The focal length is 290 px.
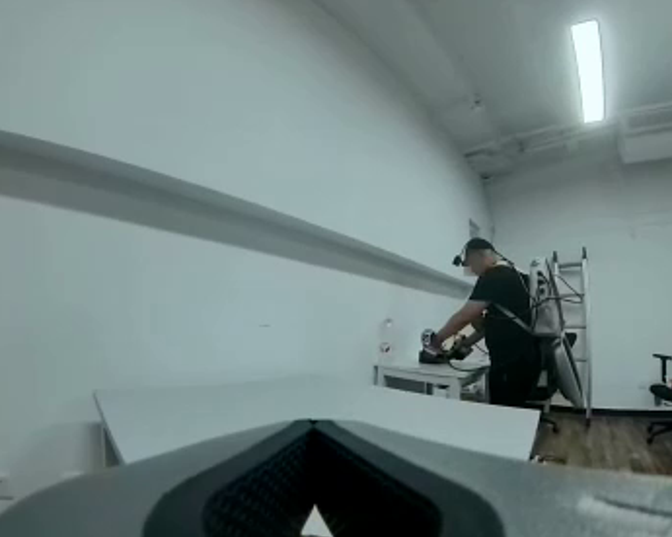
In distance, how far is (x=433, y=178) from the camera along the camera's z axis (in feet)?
7.939

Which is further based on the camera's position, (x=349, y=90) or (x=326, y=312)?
(x=349, y=90)

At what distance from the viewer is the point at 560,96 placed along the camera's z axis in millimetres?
2317

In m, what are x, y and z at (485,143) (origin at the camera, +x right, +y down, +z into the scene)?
(1.661, -1.373, 2.948)

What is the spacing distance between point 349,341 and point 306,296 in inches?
15.61

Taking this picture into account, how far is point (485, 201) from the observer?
140.14 inches

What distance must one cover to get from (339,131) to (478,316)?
131.9 cm

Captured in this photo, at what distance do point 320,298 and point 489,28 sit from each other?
2.424m

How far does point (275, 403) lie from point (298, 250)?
73.5cm

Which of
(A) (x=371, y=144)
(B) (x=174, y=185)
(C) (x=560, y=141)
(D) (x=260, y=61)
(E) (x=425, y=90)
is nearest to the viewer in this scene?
(B) (x=174, y=185)

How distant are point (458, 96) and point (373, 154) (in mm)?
1371

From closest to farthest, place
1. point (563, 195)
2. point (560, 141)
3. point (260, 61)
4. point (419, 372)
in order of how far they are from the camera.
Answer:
1. point (260, 61)
2. point (419, 372)
3. point (560, 141)
4. point (563, 195)

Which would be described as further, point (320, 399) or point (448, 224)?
point (448, 224)

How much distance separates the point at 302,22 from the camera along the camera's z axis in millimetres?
1440

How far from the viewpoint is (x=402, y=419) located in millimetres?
755

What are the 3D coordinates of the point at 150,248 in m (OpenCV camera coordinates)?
(-0.625, -0.072, 0.882)

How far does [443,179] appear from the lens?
8.457ft

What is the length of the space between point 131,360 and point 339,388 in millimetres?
763

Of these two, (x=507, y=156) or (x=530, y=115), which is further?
(x=507, y=156)

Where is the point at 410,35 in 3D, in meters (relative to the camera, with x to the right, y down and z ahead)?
(0.577, -1.716, 1.834)

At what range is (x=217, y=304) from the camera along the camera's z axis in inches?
41.15

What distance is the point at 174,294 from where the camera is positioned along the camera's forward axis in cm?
92.9

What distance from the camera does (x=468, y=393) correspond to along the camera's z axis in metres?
1.904
